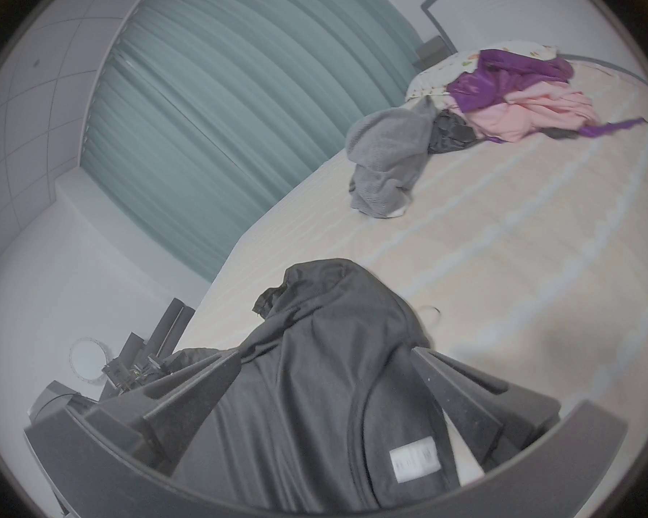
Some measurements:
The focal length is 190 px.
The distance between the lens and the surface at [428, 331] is 13.8cm.
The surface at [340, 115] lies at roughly 112.7cm from the camera.
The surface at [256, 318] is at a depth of 35.1cm.
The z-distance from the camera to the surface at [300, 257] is 39.1cm.
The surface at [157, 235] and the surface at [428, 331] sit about 281.0cm from each other.
